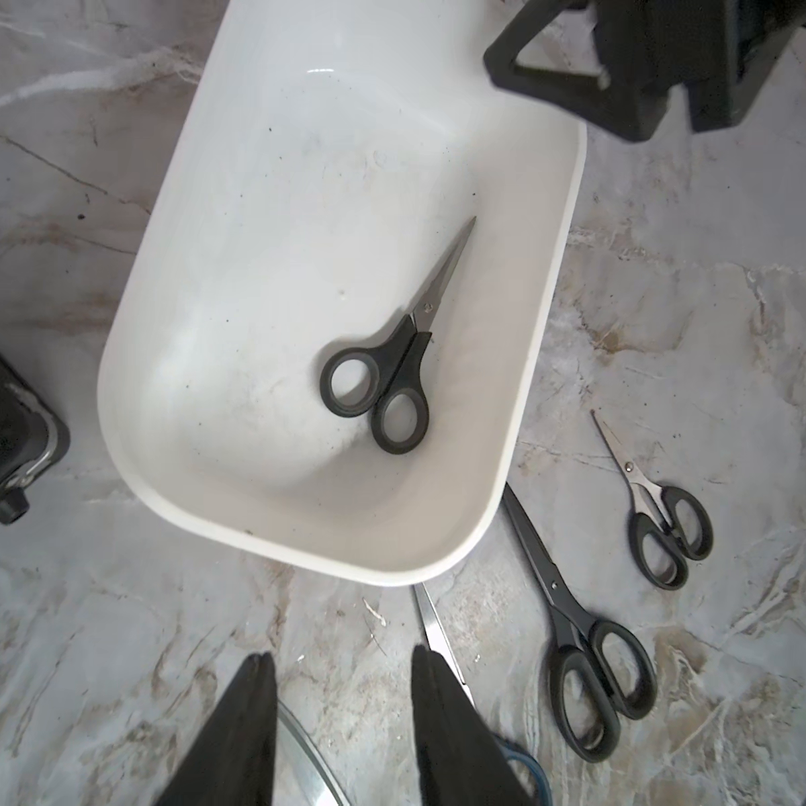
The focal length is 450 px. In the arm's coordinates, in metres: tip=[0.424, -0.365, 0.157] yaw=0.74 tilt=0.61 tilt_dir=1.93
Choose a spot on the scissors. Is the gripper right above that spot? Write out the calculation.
Scissors: pixel (392, 362)
Spot straight below the gripper: (280, 548)
Offset right in the image ≈ 0.058 m
Offset up in the image ≈ 0.089 m
Image right, in the arm's axes = (cos(yaw), sin(yaw)) = (cos(0.74), sin(0.74)) = (0.738, 0.674)
Image up, in the arm's axes = (-sin(yaw), cos(yaw)) = (-0.674, 0.738)
Move = offset right · image right + offset up · image up = 0.058 · (0.738, 0.674) + 0.089 · (-0.674, 0.738) = (-0.017, 0.105) m
New position = tip + move = (0.424, -0.365) + (-0.017, 0.105) = (0.407, -0.260) m
Distance to move = √((-0.017)² + 0.105²) = 0.106 m
Lined up (within 0.02 m)? 0.106 ≥ 0.02, so no
